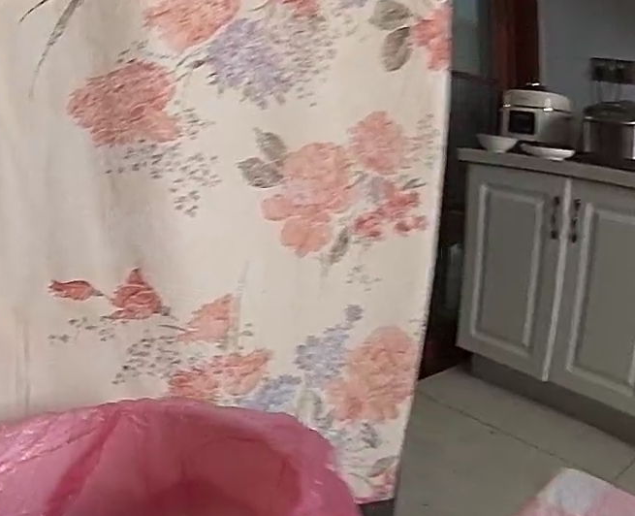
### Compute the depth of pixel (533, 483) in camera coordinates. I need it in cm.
It's 144.6 centimetres away.

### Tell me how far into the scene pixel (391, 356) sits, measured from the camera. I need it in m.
Roughly 0.674 metres from the viewpoint.

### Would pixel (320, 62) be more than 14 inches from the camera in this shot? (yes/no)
Yes.

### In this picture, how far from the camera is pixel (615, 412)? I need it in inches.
64.2 inches.

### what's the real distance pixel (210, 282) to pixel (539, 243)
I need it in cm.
Just about 150.0 centimetres.

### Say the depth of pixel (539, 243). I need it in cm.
That's 178.0 centimetres.

